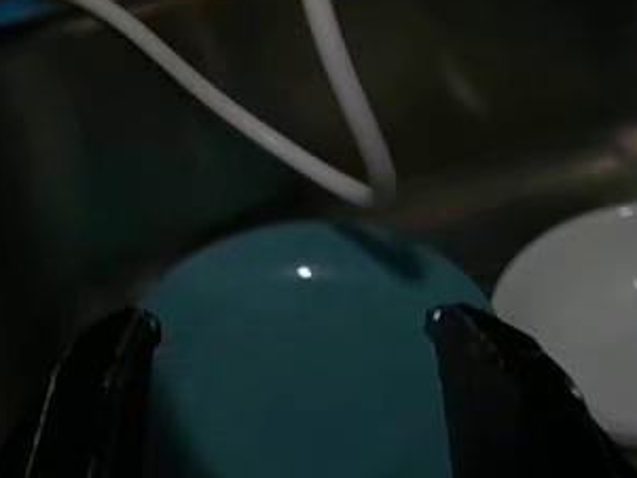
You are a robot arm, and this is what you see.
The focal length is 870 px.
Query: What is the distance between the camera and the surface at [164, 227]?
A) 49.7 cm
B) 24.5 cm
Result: A
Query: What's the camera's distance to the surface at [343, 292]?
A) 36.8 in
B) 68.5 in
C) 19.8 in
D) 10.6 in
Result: C
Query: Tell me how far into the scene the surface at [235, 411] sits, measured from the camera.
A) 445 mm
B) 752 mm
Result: A
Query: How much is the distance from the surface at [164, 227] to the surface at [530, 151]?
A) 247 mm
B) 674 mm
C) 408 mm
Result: A
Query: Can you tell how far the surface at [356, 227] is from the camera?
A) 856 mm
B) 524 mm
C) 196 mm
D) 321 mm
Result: B
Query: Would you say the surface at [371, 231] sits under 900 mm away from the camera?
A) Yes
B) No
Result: A
